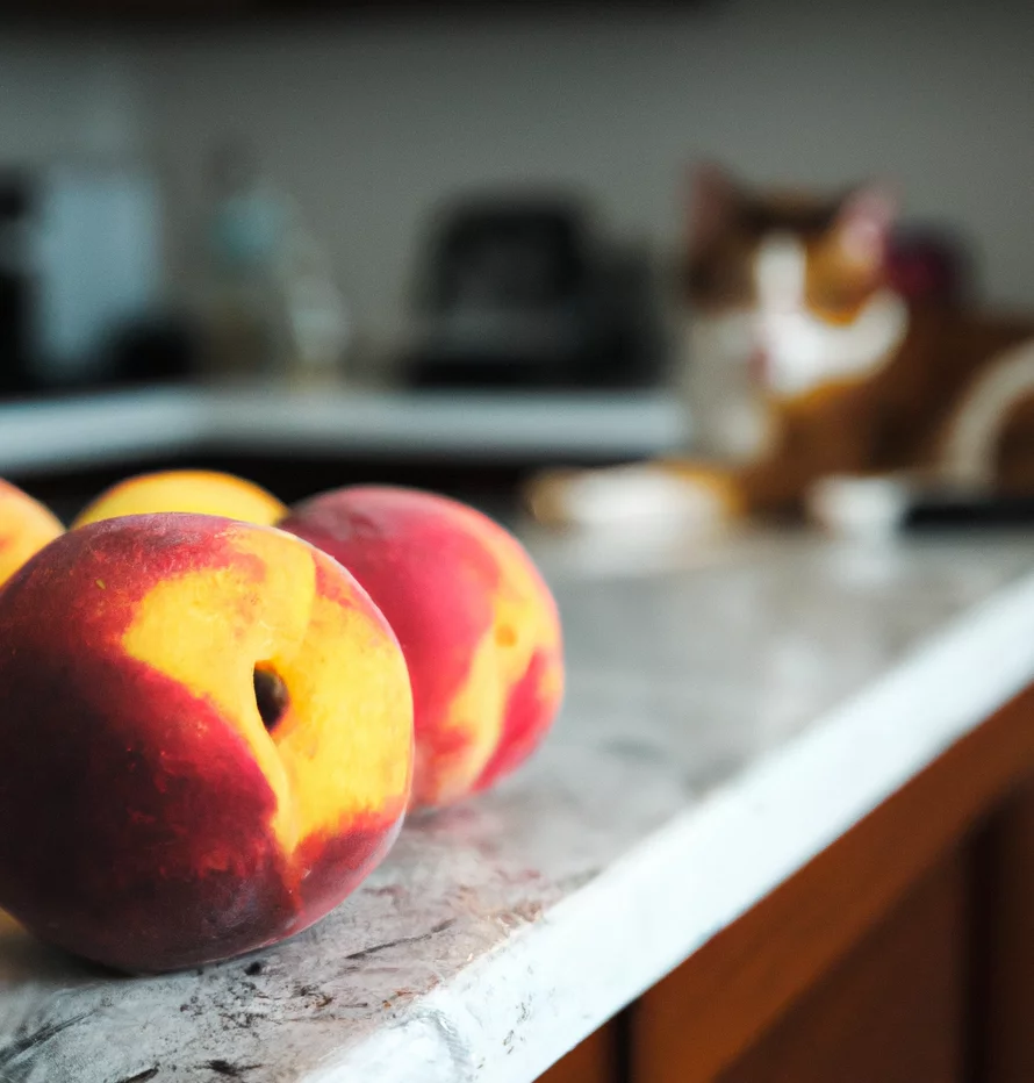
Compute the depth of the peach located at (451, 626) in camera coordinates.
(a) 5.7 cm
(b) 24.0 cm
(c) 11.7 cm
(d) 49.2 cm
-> (d) 49.2 cm
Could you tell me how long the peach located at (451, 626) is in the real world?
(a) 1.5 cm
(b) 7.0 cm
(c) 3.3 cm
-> (b) 7.0 cm
